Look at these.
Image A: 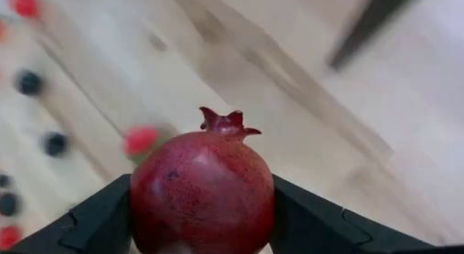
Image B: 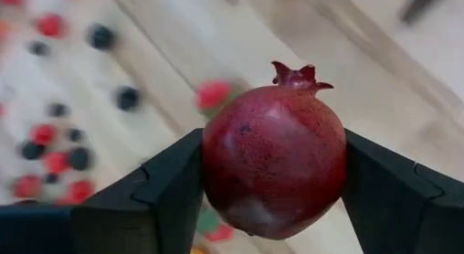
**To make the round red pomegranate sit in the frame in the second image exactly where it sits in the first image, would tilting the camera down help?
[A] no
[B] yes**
[A] no

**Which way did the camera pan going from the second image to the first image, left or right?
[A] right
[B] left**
[A] right

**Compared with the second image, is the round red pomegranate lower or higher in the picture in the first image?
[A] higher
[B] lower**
[B] lower

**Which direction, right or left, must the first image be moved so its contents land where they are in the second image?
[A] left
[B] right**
[B] right

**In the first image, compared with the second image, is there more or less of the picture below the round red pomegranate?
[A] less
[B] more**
[A] less

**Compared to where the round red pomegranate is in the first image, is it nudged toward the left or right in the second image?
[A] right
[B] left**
[A] right

